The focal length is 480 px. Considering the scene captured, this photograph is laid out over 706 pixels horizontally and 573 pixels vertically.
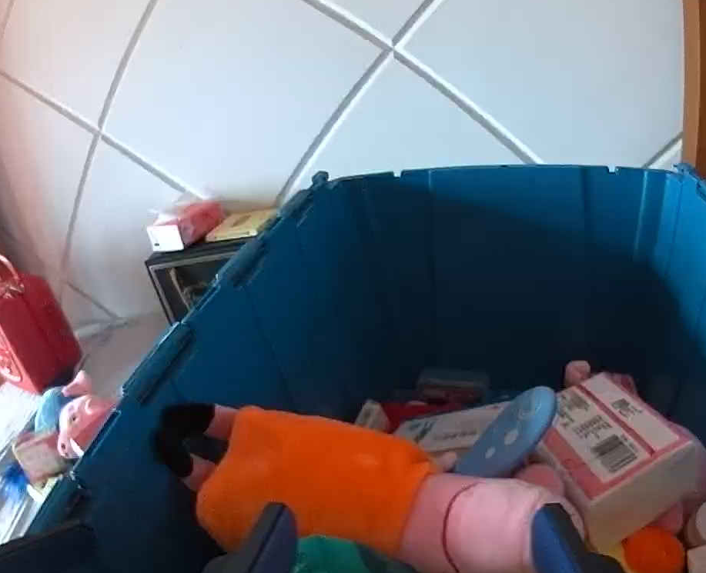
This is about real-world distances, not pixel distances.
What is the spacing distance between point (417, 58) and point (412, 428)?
54.1 cm

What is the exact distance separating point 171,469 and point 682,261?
45.9 centimetres

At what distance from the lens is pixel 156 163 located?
847mm

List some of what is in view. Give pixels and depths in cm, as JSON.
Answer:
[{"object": "red case", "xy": [21, 331], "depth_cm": 75.2}, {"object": "orange dress", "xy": [317, 470], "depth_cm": 20.1}, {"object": "blue plastic crate", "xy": [579, 262], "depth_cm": 47.9}]

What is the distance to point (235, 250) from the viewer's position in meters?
0.75

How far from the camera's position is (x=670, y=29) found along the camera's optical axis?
51.9 centimetres

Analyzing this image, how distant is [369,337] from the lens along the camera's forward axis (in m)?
0.54

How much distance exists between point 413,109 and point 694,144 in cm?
41.5

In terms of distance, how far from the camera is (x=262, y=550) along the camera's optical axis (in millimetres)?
86

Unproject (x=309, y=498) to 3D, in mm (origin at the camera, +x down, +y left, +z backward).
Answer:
(92, 21, -193)

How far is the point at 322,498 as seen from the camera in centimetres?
19.2

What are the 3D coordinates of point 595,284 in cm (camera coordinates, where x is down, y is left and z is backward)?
(-1.2, -26.9, -48.4)

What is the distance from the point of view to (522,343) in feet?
1.76

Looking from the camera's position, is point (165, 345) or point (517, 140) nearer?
point (165, 345)

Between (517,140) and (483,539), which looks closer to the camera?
(483,539)

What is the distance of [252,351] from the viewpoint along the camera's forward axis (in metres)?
0.32

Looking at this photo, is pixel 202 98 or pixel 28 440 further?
pixel 202 98

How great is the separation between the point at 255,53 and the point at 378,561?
757 millimetres
